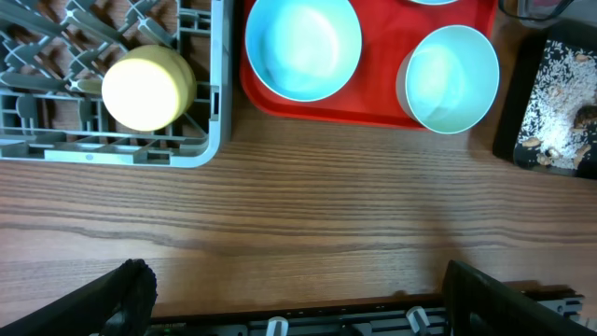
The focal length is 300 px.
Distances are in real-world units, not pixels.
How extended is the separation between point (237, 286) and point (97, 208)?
0.195m

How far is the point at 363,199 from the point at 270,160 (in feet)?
0.447

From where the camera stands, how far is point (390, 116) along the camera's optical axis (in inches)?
15.15

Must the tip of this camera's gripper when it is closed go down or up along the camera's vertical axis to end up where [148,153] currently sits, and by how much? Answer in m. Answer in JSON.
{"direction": "up", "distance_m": 0.047}

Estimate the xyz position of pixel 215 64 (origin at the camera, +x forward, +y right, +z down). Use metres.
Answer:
(0.246, -0.068, -0.085)

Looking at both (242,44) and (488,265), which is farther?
(488,265)

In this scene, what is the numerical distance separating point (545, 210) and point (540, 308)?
1.704 feet

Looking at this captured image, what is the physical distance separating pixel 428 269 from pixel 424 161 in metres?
0.164

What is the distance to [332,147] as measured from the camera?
15.09 inches

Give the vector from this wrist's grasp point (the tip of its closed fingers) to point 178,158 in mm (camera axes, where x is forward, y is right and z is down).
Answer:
(161, -101, -43)

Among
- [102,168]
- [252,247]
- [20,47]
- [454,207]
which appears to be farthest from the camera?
[454,207]

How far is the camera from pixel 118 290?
0.078 meters

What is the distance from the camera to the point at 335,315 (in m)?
0.416

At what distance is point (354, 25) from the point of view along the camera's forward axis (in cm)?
31.0

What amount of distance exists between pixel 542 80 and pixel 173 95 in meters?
0.472

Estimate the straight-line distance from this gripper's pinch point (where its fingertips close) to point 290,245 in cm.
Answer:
31.4

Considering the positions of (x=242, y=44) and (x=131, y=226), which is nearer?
(x=242, y=44)

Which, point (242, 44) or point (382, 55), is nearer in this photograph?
point (242, 44)

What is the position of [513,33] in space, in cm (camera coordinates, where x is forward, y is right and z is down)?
(39.5, 28.3, -17.9)

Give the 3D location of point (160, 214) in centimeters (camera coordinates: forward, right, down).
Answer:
(36.4, -16.7, 5.5)

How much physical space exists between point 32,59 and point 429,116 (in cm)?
43.9

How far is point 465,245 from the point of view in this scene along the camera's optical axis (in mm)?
450

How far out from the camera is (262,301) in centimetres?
41.2

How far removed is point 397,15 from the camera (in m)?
0.361

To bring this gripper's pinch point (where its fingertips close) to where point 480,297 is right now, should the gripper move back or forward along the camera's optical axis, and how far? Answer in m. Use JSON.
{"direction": "back", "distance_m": 0.020}

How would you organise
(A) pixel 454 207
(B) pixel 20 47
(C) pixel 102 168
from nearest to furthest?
(B) pixel 20 47
(C) pixel 102 168
(A) pixel 454 207

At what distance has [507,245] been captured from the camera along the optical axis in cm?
46.4
